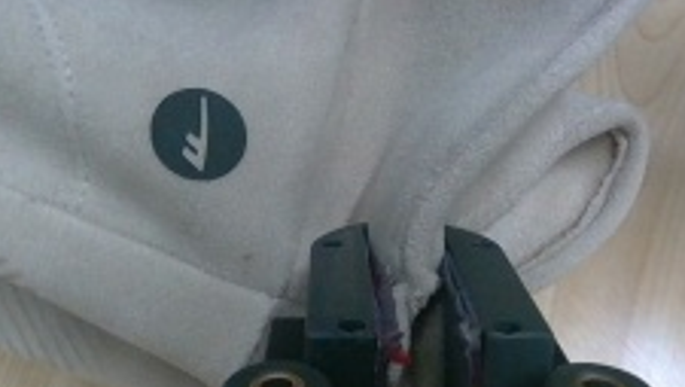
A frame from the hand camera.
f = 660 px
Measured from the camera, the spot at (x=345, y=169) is 13.2 cm away.
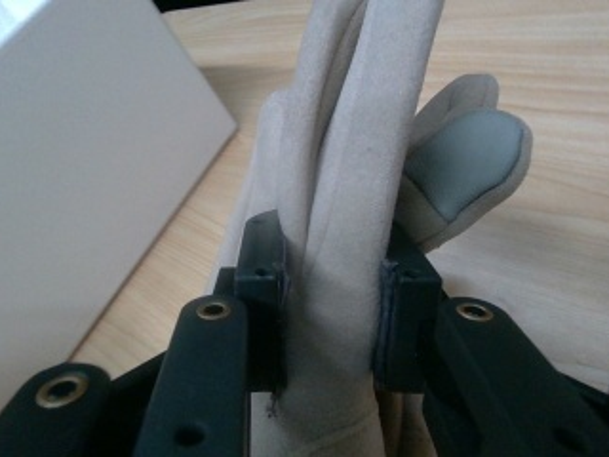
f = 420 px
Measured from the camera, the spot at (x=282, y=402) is 8.6 cm away.
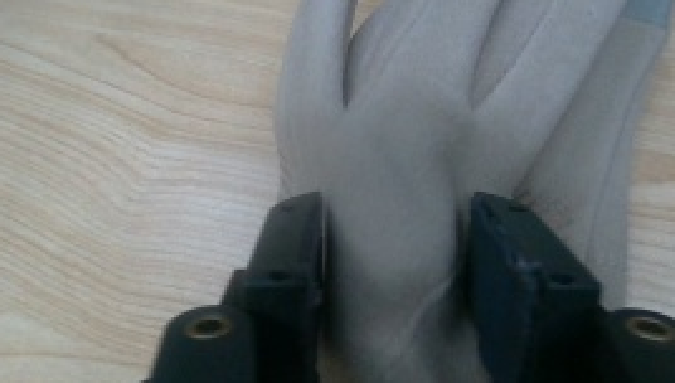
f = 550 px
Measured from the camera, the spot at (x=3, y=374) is 13.1 cm away.
